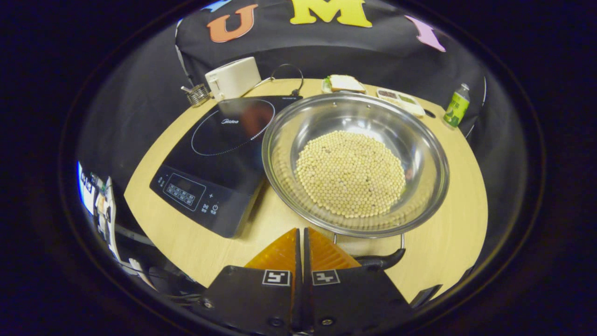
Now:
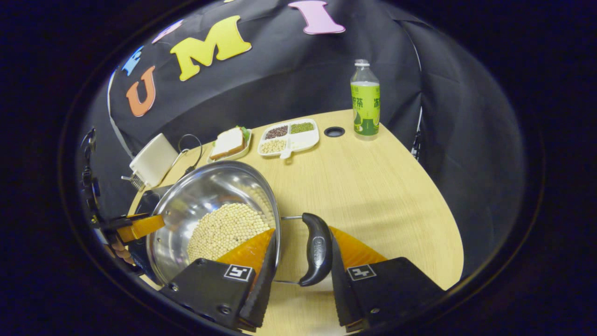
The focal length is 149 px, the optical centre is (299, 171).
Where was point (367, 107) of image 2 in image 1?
[460, 110]
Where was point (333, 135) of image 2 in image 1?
[428, 115]
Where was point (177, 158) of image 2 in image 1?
[261, 82]
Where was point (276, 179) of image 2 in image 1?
hidden
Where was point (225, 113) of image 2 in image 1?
[328, 62]
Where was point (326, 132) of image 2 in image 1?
[424, 111]
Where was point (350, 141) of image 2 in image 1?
[440, 124]
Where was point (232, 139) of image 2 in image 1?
[351, 83]
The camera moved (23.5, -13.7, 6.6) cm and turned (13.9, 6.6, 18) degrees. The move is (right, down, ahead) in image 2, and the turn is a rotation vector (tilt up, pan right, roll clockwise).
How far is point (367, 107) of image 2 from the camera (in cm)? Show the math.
Match in image 1: (460, 110)
Lens distortion: too large to triangulate
Estimated depth ≈ 24.7 cm
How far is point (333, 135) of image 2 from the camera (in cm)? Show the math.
Match in image 1: (428, 115)
Lens distortion: too large to triangulate
Estimated depth ≈ 35.7 cm
